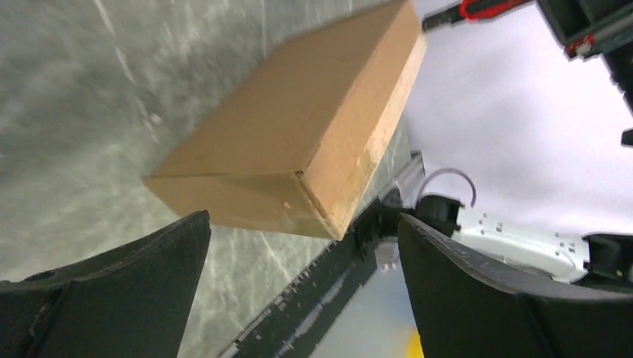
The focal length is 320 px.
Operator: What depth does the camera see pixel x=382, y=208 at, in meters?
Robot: 0.639
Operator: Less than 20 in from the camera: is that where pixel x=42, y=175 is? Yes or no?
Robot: Yes
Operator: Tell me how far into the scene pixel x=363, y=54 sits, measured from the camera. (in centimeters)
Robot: 26.4
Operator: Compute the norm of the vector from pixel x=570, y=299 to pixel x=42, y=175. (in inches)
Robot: 11.9
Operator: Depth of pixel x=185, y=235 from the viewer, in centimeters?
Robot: 12.1
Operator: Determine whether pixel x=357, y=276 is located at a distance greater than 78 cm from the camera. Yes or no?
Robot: No
